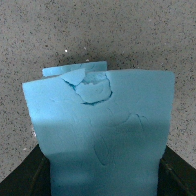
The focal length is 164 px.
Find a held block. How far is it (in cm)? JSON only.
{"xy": [100, 130], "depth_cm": 6.7}
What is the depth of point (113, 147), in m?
0.07
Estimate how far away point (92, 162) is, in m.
0.07
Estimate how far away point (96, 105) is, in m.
0.07
